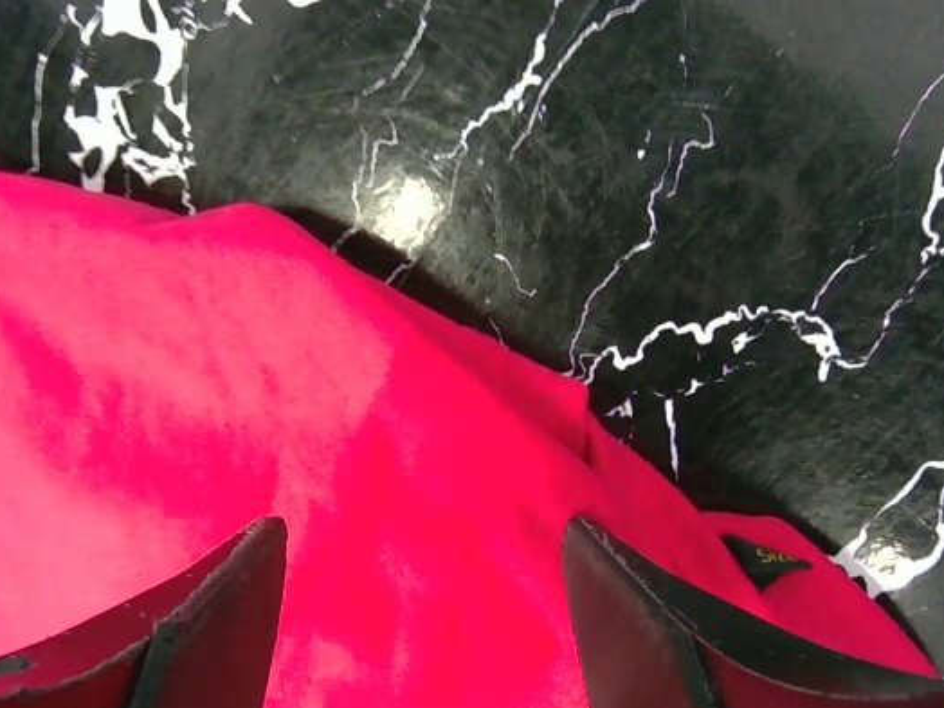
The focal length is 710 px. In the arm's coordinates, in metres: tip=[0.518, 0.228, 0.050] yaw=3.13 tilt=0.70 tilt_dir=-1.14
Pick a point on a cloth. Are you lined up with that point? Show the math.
Cloth: at (96, 382)
Spot straight below the gripper: (446, 507)
Error right in the image: about -0.103 m
Error up in the image: about 0.024 m
Image right, in the arm's axes = (cos(yaw), sin(yaw)) = (cos(3.13), sin(3.13)) = (-1.000, 0.012)
Image up, in the arm's axes = (-sin(yaw), cos(yaw)) = (-0.012, -1.000)
Move = error right * image right + error up * image up = -0.103 * (-1.000, 0.012) + 0.024 * (-0.012, -1.000) = (0.103, -0.025) m
Target = tip + move = (0.518, 0.228) + (0.103, -0.025) = (0.621, 0.203) m
Distance to move = sqrt(0.103^2 + (-0.025)^2) = 0.106 m
Lined up (within 0.02 m)? 0.106 >= 0.02, so no
